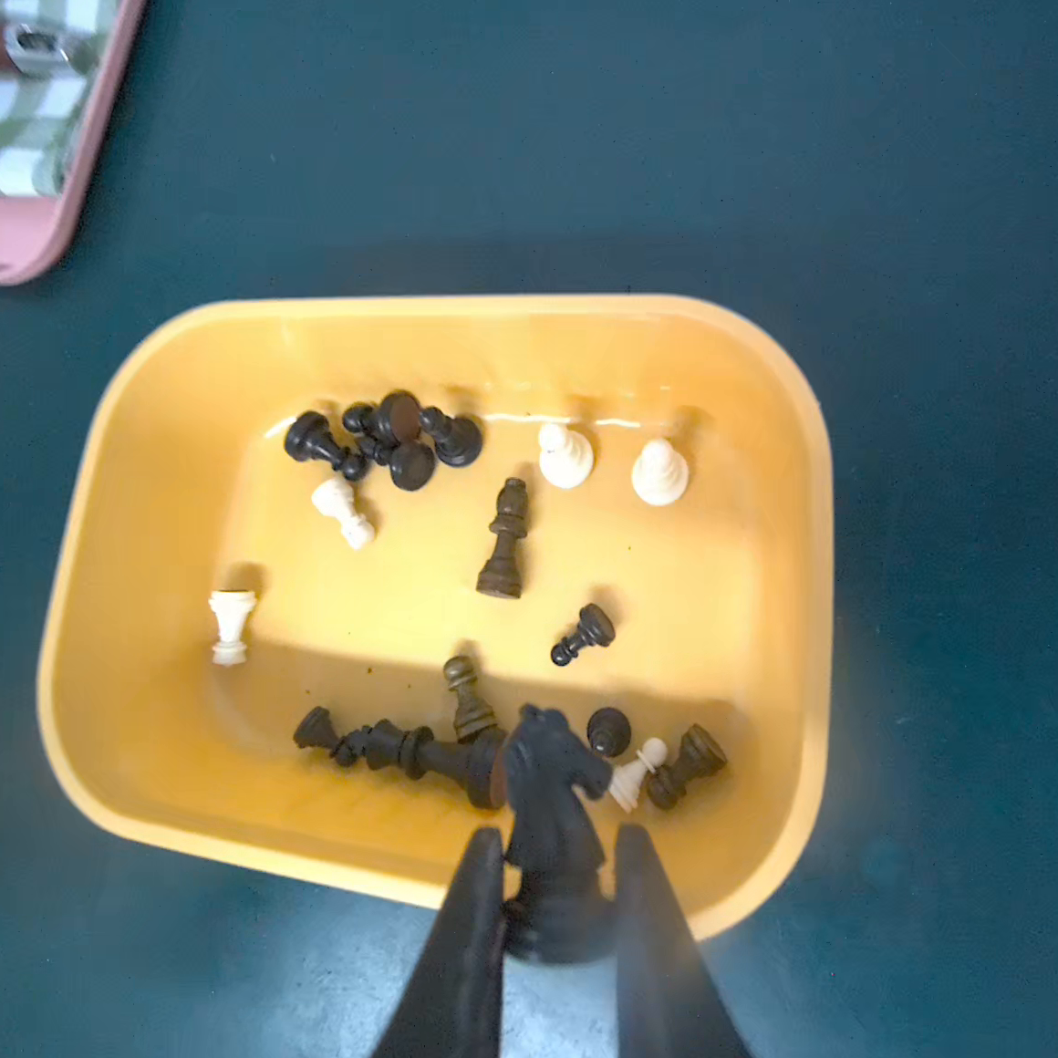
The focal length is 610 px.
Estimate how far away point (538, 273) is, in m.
0.27
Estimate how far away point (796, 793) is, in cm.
15.4
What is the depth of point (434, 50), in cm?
30.7
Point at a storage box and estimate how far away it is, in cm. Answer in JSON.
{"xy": [442, 308], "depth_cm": 19.8}
